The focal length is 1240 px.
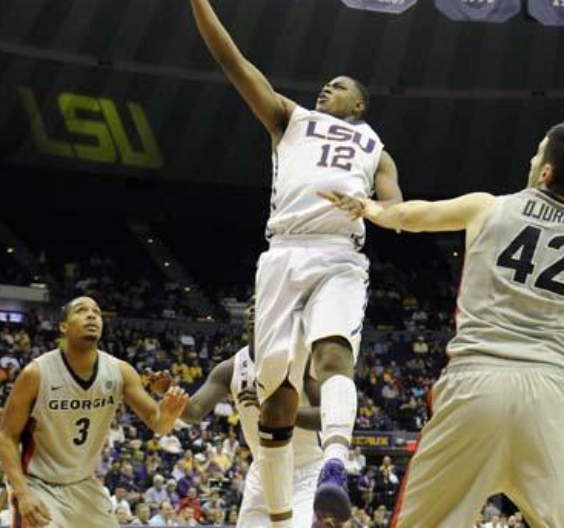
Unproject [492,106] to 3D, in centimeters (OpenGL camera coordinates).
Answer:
(504, 375, -2946)

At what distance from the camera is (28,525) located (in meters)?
5.65

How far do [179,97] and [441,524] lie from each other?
25.0 metres

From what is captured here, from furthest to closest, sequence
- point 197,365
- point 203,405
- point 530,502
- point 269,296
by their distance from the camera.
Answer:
point 197,365 → point 203,405 → point 269,296 → point 530,502

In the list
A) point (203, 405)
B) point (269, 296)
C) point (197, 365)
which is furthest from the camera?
point (197, 365)

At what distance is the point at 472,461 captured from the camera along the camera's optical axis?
12.7 feet

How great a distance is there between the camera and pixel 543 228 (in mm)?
4032

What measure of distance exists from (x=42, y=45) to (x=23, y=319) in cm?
716

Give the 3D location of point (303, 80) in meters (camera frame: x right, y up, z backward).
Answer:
(0.49, 4.17, -28.19)

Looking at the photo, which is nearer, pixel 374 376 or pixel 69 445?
pixel 69 445

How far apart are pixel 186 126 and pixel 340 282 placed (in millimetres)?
23924

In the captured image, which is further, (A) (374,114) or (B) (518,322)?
(A) (374,114)

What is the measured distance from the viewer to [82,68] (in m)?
26.9

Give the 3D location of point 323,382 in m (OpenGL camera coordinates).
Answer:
(0.18, -0.50, -5.24)

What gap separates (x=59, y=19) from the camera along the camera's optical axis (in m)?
25.8

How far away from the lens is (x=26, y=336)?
26.8 metres

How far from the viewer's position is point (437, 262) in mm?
35753

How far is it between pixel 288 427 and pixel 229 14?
71.0 feet

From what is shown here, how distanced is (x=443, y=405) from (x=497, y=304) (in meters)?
0.38

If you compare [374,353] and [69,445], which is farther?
[374,353]

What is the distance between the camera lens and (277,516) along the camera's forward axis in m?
5.96

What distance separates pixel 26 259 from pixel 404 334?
10.1 meters

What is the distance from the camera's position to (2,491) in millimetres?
14333
